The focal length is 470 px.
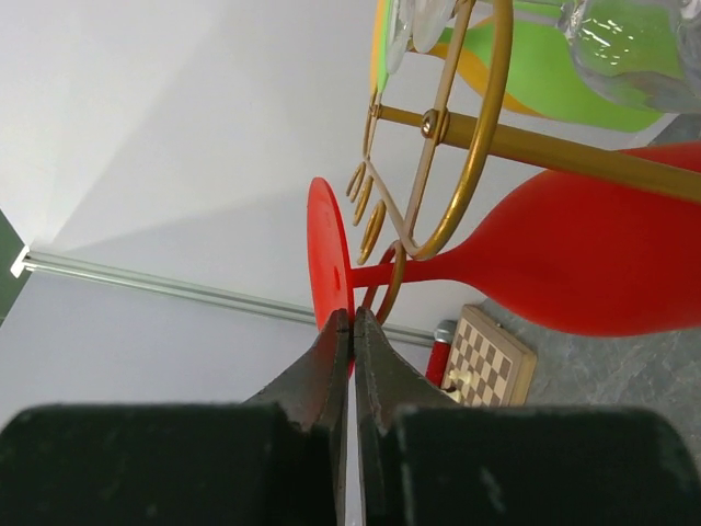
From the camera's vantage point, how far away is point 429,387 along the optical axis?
85mm

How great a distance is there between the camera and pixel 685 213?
0.158 m

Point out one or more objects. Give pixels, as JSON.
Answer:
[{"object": "gold wine glass rack", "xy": [607, 164]}]

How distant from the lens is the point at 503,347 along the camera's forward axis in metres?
0.743

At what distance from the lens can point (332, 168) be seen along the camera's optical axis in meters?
0.681

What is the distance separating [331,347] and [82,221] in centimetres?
93.6

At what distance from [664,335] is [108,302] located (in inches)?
39.12

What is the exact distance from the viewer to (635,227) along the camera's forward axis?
0.516 feet

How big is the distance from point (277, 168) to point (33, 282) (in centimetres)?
67.3

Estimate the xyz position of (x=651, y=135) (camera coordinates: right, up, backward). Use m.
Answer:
(0.349, 0.148, -0.540)

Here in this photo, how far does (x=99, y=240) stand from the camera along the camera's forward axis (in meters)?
0.940

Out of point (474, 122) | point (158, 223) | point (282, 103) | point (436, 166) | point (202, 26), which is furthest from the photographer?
point (158, 223)

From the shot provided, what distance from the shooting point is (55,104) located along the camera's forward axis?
0.651m

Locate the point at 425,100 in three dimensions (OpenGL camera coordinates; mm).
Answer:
(90, 194, -562)

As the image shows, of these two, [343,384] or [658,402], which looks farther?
[658,402]

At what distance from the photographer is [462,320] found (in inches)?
37.20

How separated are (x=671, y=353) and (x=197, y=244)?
76.6 cm

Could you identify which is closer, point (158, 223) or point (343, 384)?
point (343, 384)
